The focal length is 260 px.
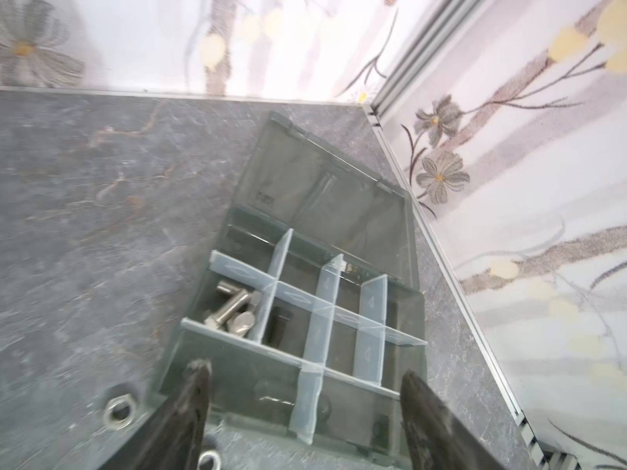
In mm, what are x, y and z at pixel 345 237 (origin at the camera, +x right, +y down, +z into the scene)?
(50, 3, 418)

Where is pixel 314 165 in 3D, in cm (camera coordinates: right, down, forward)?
(0.2, -10.9, 44.0)

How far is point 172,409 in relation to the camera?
7.1 cm

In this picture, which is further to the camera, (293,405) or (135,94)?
(135,94)

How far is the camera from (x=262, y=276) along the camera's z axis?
28.1cm

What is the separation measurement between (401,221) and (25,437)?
0.515m

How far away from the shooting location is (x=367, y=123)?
0.564 m

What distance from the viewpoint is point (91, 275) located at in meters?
0.254

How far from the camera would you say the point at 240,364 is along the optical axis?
287 mm

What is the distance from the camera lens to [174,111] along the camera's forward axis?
36.0 centimetres

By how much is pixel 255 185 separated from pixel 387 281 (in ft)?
0.734

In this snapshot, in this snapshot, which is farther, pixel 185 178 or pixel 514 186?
pixel 514 186

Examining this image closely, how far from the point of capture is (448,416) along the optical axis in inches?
2.87

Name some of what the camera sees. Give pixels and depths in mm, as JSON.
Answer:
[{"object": "black screw", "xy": [280, 322], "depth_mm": 321}, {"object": "smoky lid", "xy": [327, 187], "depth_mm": 437}]

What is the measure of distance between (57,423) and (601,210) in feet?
2.206

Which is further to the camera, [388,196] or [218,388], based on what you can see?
[388,196]

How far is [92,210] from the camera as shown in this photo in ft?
0.894

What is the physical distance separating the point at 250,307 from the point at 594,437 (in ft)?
1.990
